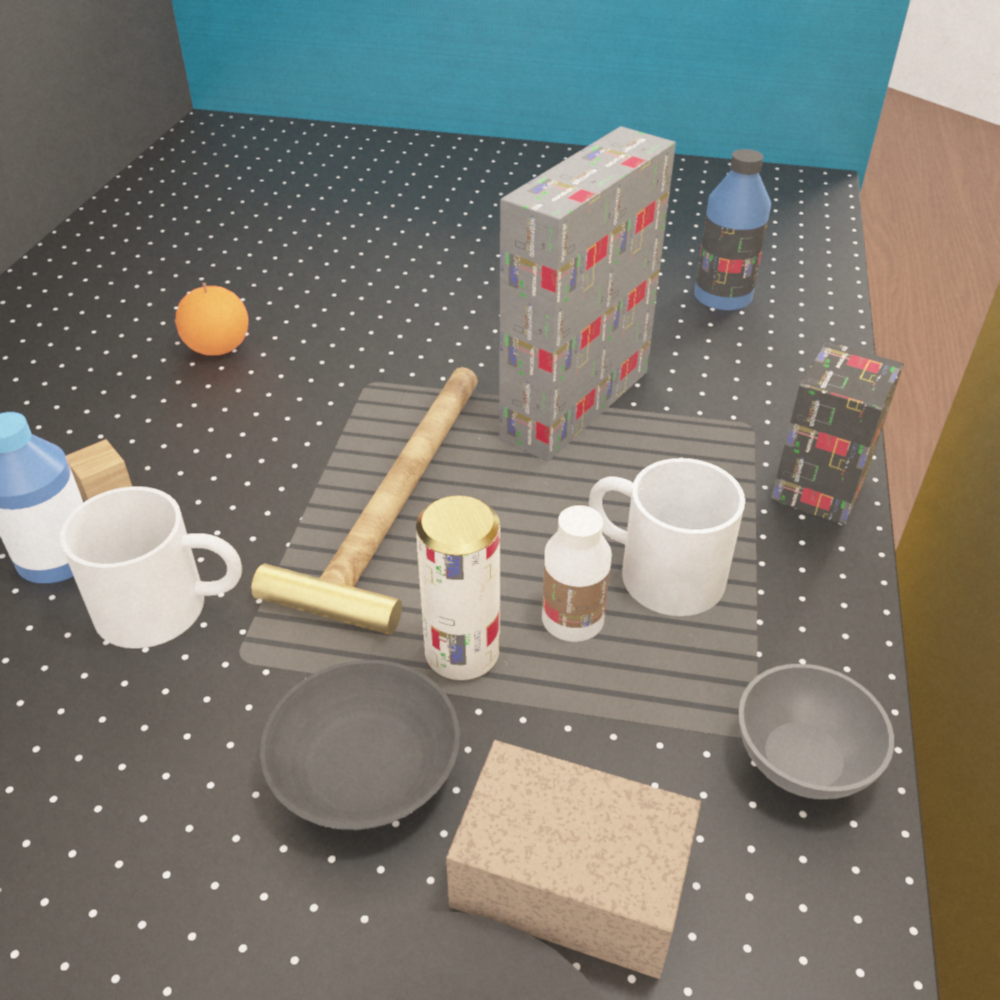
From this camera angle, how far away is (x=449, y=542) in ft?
2.028

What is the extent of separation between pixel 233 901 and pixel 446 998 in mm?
139

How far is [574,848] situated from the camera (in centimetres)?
54.9

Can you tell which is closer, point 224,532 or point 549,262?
point 549,262

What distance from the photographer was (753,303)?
3.541 ft

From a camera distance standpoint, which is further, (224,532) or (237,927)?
(224,532)

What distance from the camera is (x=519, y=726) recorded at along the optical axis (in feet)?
2.225

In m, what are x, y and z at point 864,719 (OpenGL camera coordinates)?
(0.238, -0.144, -0.655)

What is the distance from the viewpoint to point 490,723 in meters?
0.680

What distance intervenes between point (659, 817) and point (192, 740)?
0.314 metres

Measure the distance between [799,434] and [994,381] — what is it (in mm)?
719

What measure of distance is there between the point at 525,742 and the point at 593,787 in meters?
0.099

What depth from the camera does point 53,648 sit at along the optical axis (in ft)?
2.383

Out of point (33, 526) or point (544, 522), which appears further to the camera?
point (544, 522)

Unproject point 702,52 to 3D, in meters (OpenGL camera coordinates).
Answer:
(0.257, 0.567, -1.270)

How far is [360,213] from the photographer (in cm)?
123.0

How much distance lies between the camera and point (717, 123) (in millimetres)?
1324
